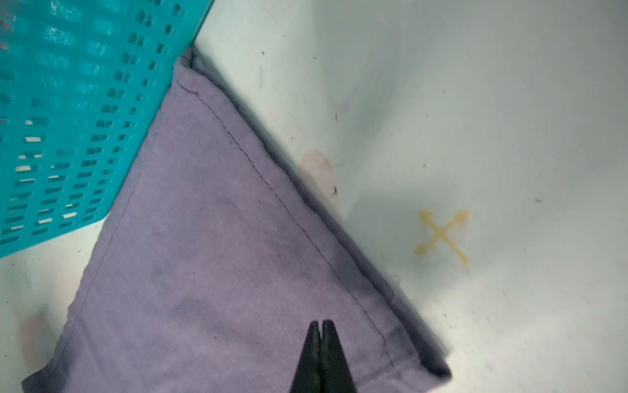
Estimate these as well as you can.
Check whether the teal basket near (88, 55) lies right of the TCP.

nope

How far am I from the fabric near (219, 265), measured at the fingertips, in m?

Around 0.082 m, I'd say.

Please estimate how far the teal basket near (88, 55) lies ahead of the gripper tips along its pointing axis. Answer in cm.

Around 6.6 cm forward.

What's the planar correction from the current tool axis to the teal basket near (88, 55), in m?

Move 0.110 m left and 0.099 m up.

